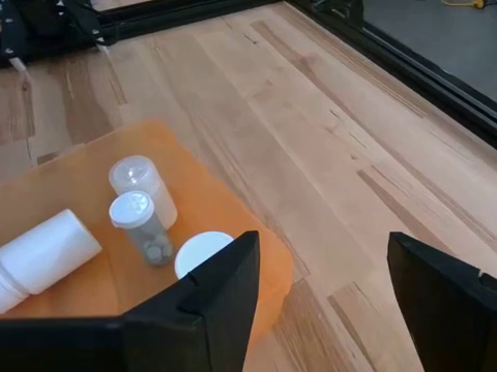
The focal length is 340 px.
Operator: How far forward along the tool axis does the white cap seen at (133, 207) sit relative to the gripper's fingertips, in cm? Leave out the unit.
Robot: 10.2
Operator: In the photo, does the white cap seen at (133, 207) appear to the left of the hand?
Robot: Yes
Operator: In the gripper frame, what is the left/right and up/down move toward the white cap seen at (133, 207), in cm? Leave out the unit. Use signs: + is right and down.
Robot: [-11.6, 3.2]
